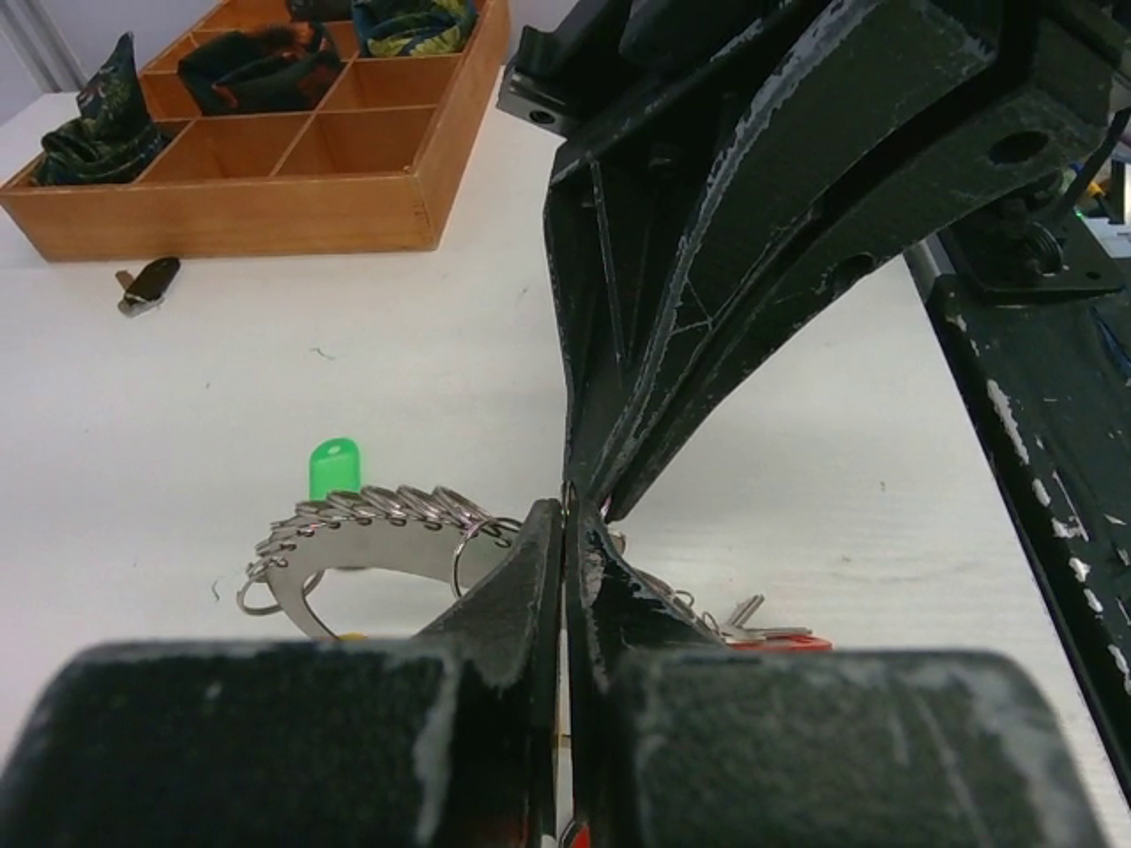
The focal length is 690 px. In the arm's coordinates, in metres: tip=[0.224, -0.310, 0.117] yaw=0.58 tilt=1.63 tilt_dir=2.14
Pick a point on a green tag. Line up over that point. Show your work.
Green tag: pixel (336, 460)
Where the gripper would land: (610, 699)
Error right in the picture ≈ -0.115 m
Error up in the picture ≈ 0.106 m
Picture right, in the arm's axes = (cos(yaw), sin(yaw)) = (cos(0.58), sin(0.58)) = (0.836, 0.548)
Picture up, in the arm's axes = (-sin(yaw), cos(yaw)) = (-0.548, 0.836)
Move = error right × picture right + error up × picture up = -0.115 × (0.836, 0.548) + 0.106 × (-0.548, 0.836) = (-0.154, 0.026) m
Target = tip + move = (0.224, -0.310) + (-0.154, 0.026) = (0.070, -0.284) m
Length of the move = √((-0.154)² + 0.026²) = 0.156 m
Lined up before moving (within 0.02 m)? 0.156 ≥ 0.02, so no
